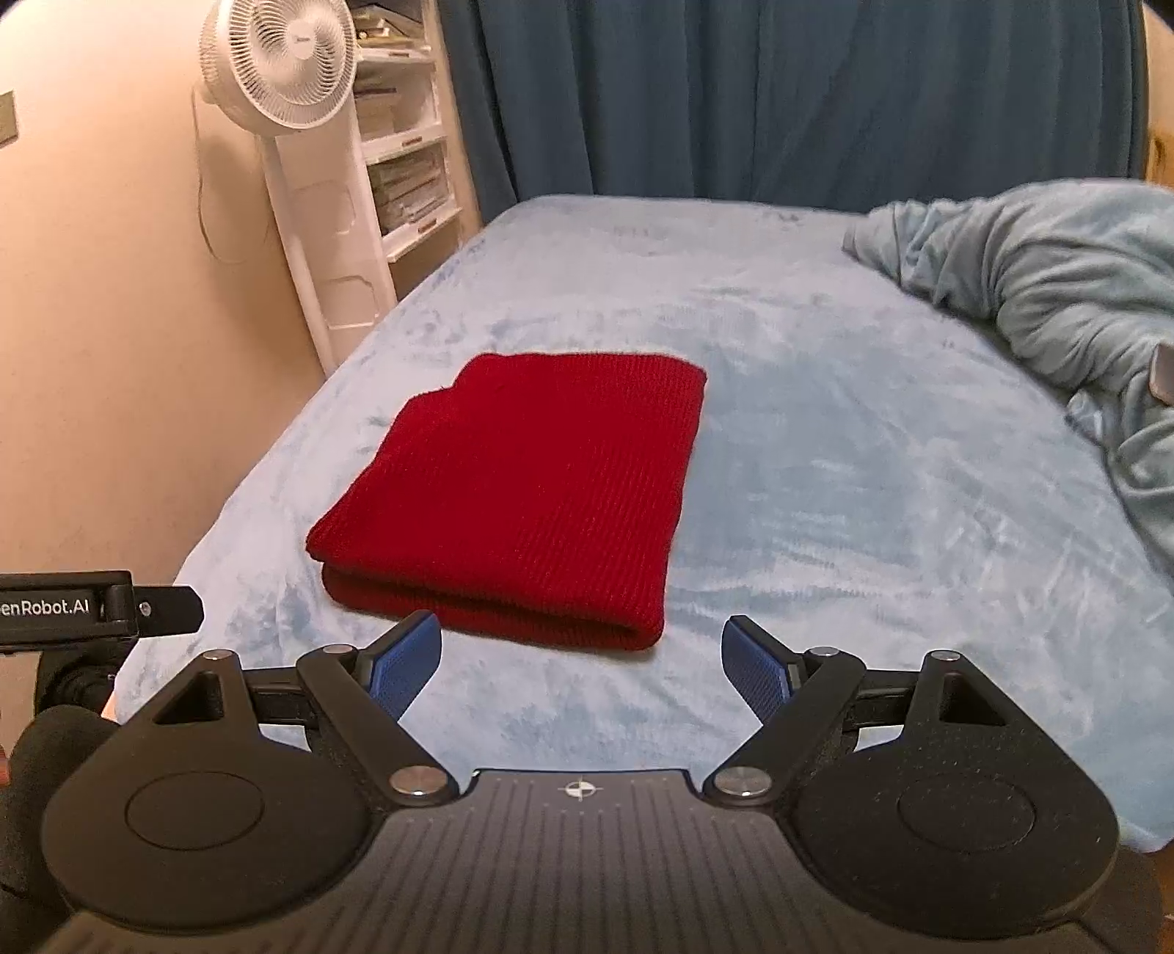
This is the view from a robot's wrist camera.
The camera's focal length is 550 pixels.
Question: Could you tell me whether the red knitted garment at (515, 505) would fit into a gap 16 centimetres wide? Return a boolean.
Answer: False

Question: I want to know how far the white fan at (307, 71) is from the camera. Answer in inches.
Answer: 24.1 inches.

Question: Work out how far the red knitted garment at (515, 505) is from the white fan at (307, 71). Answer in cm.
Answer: 83.8 centimetres.

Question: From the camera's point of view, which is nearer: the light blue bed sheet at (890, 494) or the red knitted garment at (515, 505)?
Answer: The red knitted garment.

